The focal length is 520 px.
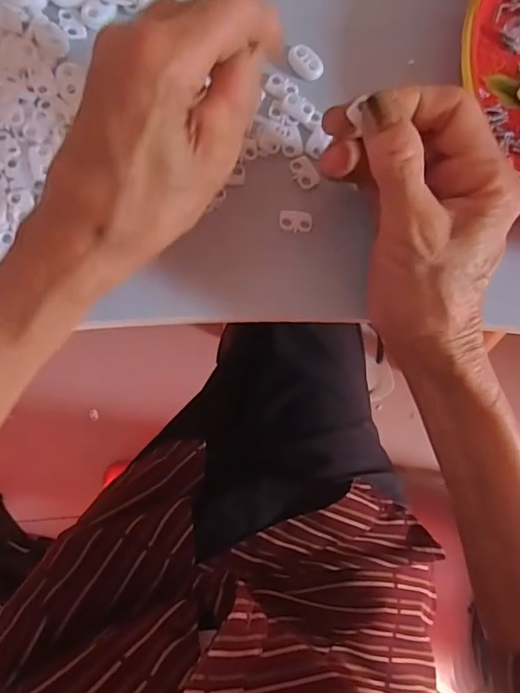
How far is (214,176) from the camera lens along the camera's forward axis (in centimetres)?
20.6

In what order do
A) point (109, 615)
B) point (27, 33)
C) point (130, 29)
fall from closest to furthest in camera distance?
1. point (130, 29)
2. point (27, 33)
3. point (109, 615)

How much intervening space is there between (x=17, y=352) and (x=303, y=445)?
0.252 m

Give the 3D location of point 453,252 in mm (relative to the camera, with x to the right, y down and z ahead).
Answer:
(81, -39, 218)

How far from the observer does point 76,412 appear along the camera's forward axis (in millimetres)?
940

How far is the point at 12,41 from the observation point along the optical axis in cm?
27.5

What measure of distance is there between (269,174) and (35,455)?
80.8 cm

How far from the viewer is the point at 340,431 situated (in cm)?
42.0

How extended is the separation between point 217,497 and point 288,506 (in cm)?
5.6

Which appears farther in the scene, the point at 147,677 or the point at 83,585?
the point at 83,585

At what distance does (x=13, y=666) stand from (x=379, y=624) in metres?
0.241

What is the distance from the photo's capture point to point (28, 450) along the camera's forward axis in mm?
918

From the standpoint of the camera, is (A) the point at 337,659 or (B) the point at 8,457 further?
(B) the point at 8,457

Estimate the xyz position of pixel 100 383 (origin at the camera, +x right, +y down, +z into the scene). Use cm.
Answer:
(-28.9, 6.7, 94.5)

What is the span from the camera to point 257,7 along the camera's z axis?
203 mm

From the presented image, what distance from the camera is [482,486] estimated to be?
0.257m

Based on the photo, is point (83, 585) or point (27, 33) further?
point (83, 585)

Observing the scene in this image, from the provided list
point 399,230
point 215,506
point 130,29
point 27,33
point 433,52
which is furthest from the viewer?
point 215,506

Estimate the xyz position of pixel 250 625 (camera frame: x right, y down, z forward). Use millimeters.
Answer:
(-6, 163, 304)

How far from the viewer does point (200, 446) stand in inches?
16.73

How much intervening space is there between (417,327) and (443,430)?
0.060 meters

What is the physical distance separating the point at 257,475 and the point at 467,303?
222 mm

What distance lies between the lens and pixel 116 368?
0.951 metres
